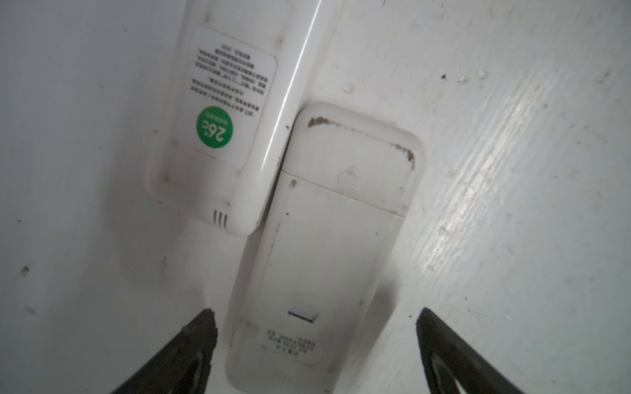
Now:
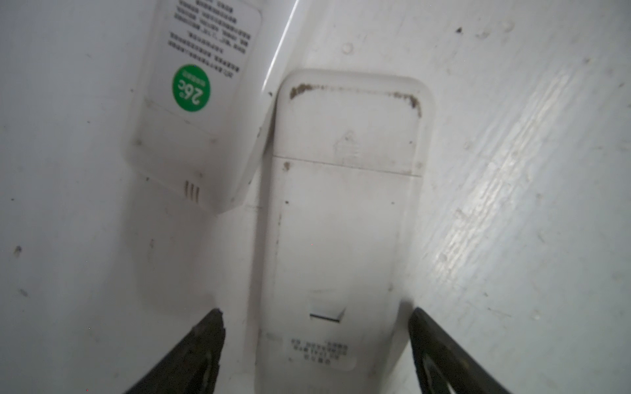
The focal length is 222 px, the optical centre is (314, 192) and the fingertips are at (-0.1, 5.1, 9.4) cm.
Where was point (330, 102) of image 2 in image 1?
[342, 138]
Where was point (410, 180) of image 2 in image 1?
[395, 218]
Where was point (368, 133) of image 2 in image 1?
[368, 172]
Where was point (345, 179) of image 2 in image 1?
[341, 205]
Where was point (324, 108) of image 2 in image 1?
[335, 142]
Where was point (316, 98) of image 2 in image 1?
[330, 131]
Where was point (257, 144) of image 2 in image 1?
[275, 171]
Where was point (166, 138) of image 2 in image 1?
[192, 171]
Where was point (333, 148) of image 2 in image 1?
[336, 178]
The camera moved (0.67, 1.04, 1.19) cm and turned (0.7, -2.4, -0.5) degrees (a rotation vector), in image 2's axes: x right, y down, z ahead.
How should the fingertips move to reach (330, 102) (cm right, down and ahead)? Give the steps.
In image 1: (342, 138)
Lens distortion: small
With the camera's turn undone = (342, 138) rotated by (-0.7, 2.4, 0.5) degrees = (352, 141)
Parallax in y = 141 - 102 = 39 px
Pixels from centre = 141 - 192 = -51 px
Depth = (focal length × move down - pixels from centre × move ahead) / parallax = (222 × 1.04 - (-51) × 1.19) / 39 = (230.88 - (-60.69)) / 39 = 291.57 / 39 = 7.5 cm
Right of the camera ≈ 0.6 cm
Down from the camera ≈ -2.8 cm
Offset = (right, down, depth) - fingertips = (0.6, -2.8, 7.5) - (-0.1, 5.1, 9.4) = (0.7, -7.9, -1.9) cm
Would closing now pinch that exact spot? no
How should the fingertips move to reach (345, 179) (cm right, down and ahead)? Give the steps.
In image 1: (341, 205)
Lens distortion: small
With the camera's turn undone = (341, 205) rotated by (-0.7, 2.4, 0.5) degrees = (350, 208)
Parallax in y = 208 - 179 = 29 px
Pixels from centre = 208 - 192 = 16 px
Depth = (focal length × move down - pixels from centre × move ahead) / parallax = (222 × 1.04 - 16 × 1.19) / 29 = (230.88 - 19.04) / 29 = 211.84 / 29 = 7.3 cm
Right of the camera = (x - centre x) × depth / focal length = (345 - 314) × 7.3 / 222 = 1.0 cm
Down from the camera = (y - centre y) × depth / focal length = (179 - 192) × 7.3 / 222 = -0.4 cm
Offset = (right, down, depth) - fingertips = (1.0, -0.4, 7.3) - (-0.1, 5.1, 9.4) = (1.1, -5.5, -2.1) cm
Would closing now pinch that exact spot? no
